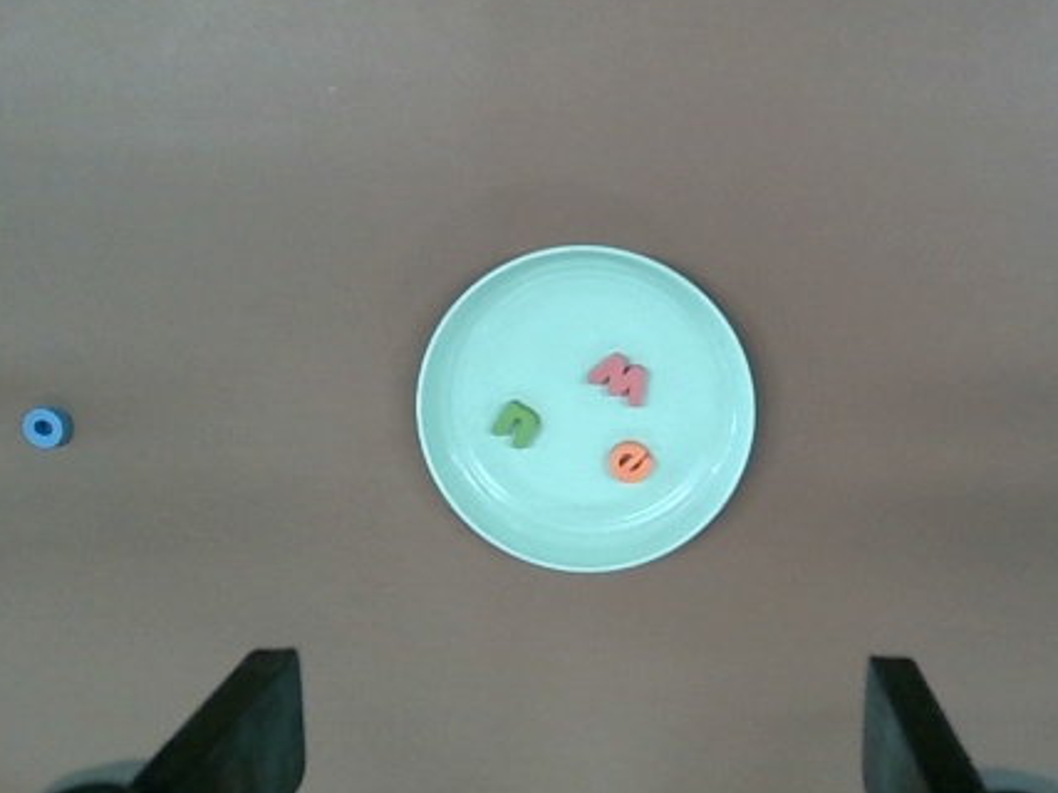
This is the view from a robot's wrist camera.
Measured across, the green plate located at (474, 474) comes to 20.0 centimetres.
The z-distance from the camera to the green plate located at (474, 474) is 58.6 centimetres.
